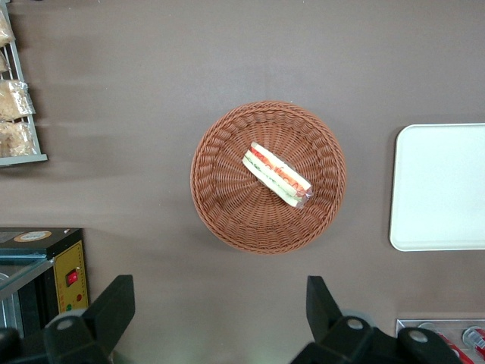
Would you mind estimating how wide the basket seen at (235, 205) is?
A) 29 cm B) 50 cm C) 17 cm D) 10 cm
A)

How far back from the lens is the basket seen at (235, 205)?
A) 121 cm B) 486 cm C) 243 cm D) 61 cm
D)

